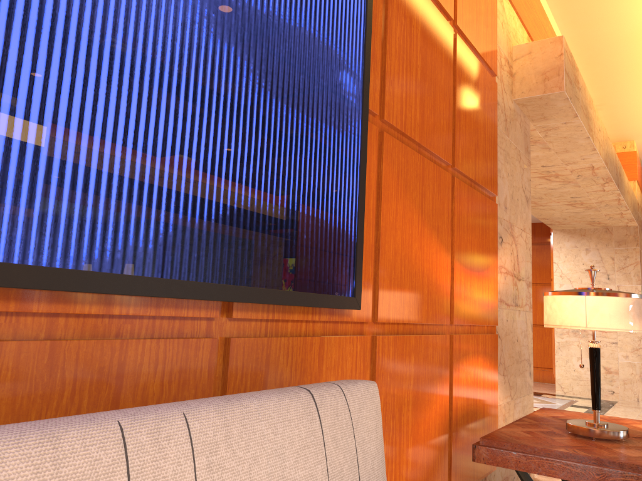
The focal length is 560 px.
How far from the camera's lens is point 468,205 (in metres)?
3.02

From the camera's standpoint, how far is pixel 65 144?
3.33 ft

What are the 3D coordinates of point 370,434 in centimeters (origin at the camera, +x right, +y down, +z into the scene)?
(13, 56, 143)

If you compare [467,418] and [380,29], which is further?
[467,418]

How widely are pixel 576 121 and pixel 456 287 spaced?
2.45 metres

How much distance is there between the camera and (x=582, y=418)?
312 centimetres

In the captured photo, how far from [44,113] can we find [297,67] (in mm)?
823

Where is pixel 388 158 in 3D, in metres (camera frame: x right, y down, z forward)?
(0.27, -0.24, 2.23)

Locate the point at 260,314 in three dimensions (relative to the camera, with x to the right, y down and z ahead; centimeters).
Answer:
(-17, 27, 153)

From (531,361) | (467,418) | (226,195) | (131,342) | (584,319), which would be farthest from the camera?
(531,361)

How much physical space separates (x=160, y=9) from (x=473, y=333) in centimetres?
243

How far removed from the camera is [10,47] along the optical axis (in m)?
0.94

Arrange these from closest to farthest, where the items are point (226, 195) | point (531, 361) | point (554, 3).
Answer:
point (226, 195)
point (531, 361)
point (554, 3)

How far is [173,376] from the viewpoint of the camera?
1.26 m

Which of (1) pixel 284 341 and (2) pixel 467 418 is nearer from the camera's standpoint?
(1) pixel 284 341

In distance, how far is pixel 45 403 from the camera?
3.32 feet

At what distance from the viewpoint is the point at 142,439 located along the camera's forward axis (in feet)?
2.90

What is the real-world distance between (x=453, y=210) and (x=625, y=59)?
4928mm

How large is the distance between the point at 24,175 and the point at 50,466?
48 cm

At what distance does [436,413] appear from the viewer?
8.21 feet

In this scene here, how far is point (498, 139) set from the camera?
3721 mm

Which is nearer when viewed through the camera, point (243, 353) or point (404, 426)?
point (243, 353)

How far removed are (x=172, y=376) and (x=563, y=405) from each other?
784cm
